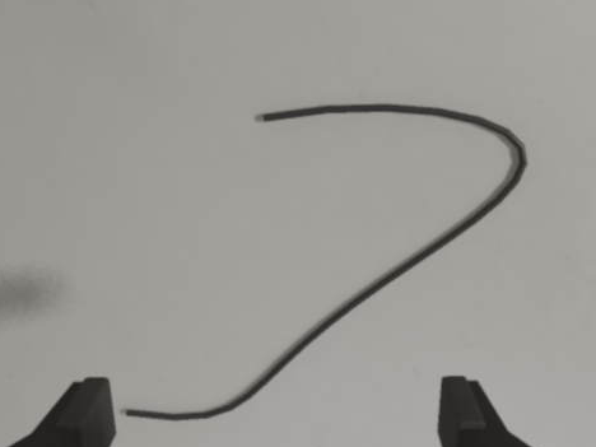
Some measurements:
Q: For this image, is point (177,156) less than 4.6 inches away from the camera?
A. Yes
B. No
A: B
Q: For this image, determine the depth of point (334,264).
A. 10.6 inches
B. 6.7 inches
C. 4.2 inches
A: A
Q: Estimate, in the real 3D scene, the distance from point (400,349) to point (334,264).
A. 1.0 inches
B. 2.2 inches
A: B
